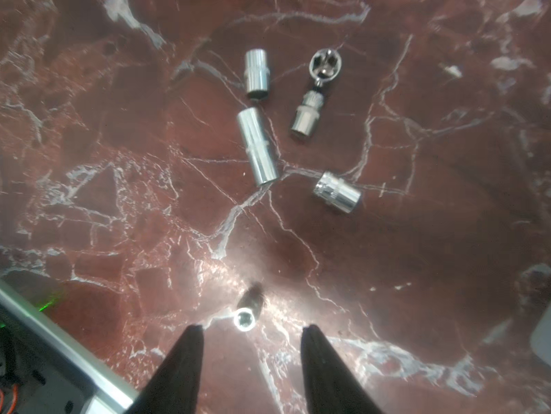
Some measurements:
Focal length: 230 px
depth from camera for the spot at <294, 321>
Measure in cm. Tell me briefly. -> The camera is 16.7cm from the spot at <294, 321>.
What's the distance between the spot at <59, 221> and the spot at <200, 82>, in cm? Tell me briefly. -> Roughly 16.4cm.
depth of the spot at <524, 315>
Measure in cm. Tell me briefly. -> Roughly 15.6cm.
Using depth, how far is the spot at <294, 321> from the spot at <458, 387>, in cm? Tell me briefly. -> ~10.5cm
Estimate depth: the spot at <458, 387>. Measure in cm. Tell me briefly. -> About 16.0cm from the camera.
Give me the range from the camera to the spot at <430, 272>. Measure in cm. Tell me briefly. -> The depth is 16.0cm.
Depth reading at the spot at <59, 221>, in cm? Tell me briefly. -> The spot at <59, 221> sits about 18.1cm away.
